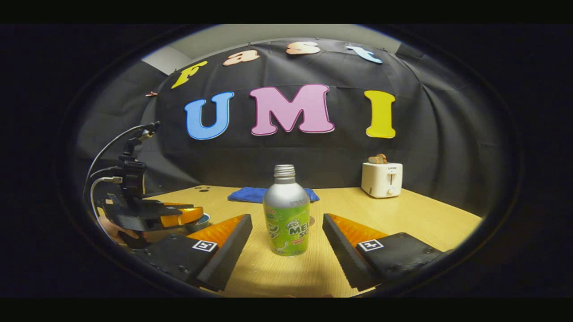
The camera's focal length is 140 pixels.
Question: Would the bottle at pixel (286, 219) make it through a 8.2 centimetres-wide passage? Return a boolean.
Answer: true

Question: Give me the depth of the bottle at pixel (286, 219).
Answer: Close to 16.8 centimetres.

